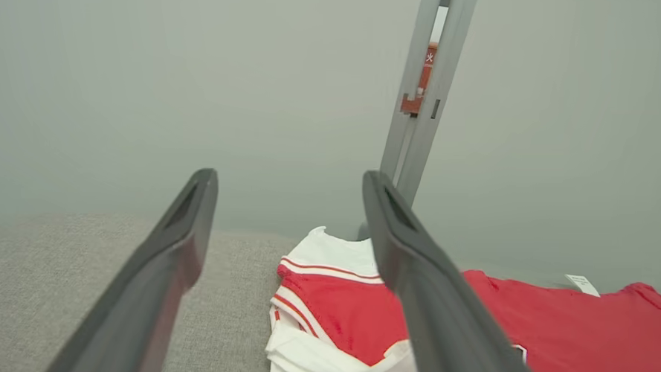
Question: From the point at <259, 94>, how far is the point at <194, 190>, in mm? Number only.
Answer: 571

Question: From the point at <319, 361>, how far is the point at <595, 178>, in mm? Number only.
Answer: 712

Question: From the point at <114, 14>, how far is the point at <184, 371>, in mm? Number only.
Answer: 576

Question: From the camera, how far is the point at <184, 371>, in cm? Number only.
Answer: 24.4

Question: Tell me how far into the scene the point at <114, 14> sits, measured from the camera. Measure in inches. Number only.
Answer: 21.5

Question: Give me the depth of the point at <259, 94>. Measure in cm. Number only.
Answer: 63.2

